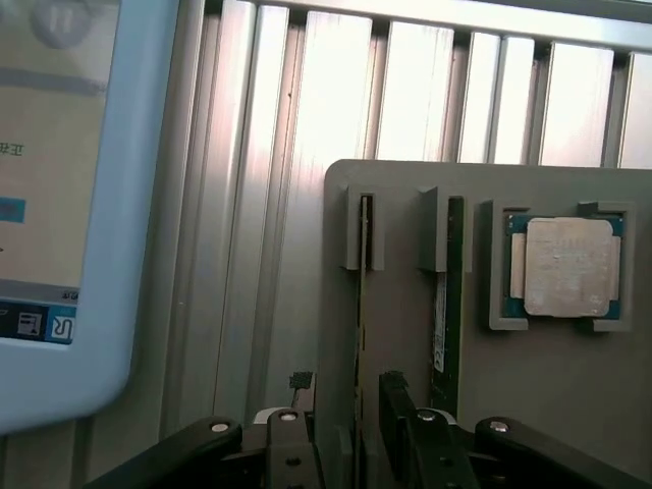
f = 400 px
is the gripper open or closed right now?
it's open

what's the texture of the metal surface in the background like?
it's shiny with long parallel ridges and grooves.

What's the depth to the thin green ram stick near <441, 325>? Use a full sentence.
From where the picture was taken, the thin green ram stick near <441, 325> is about 17.3 cm away.

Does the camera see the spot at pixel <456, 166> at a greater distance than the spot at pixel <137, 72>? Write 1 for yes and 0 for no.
1

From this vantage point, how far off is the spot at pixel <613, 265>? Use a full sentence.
The spot at pixel <613, 265> appears at a camera distance of 17.6 cm.

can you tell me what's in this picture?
a black gripper reaches towards a grey holder with a processor chip and thin upright boards in it, on a ridged metal surface next to a light blue device with a screen.

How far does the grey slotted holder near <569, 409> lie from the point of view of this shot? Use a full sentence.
The grey slotted holder near <569, 409> lies at roughly 18.9 cm from the camera.

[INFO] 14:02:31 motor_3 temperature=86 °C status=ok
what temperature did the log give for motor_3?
86 °C

